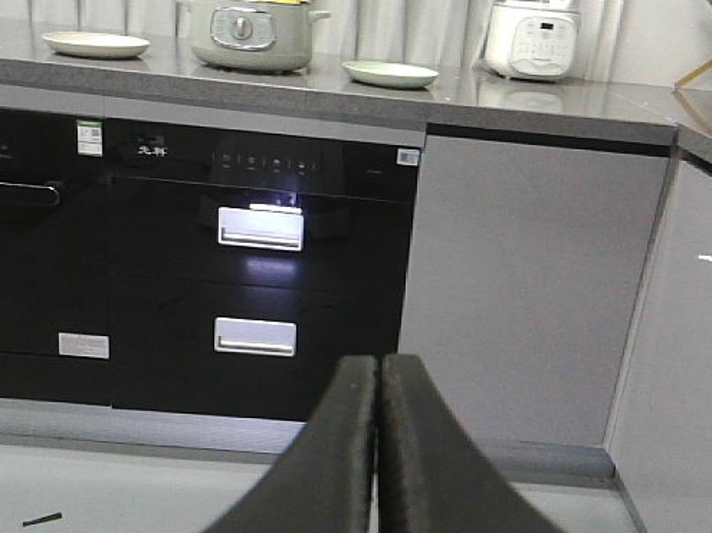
(1) Is it pixel (390, 415) or pixel (203, 178) that's farther from the camera?
Solution: pixel (203, 178)
(2) Is the gap between the camera and pixel (274, 226) smaller than 2 meters? Reply YES or NO.
Solution: YES
(3) Depth to pixel (535, 112), please. Give it in metres.
Solution: 1.28 meters
